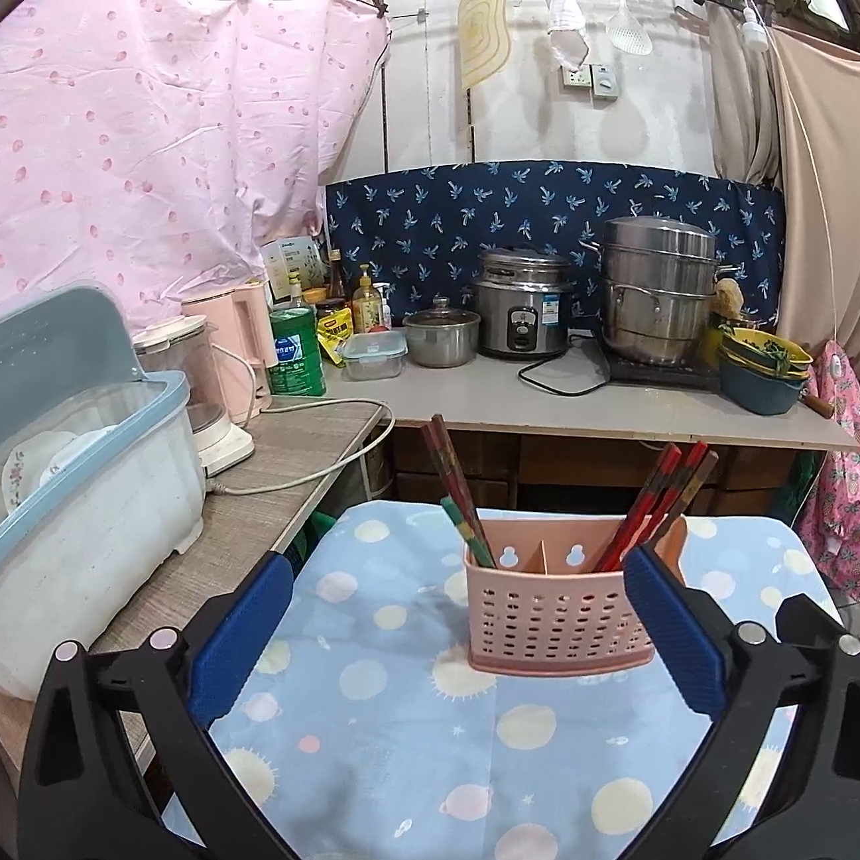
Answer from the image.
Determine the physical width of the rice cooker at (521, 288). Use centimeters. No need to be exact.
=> 23cm
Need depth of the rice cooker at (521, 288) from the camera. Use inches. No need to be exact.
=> 35in
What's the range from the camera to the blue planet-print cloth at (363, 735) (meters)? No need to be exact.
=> 0.28m
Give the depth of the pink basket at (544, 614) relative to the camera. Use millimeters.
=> 287mm
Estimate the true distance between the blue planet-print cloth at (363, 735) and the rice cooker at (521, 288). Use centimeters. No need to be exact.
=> 88cm
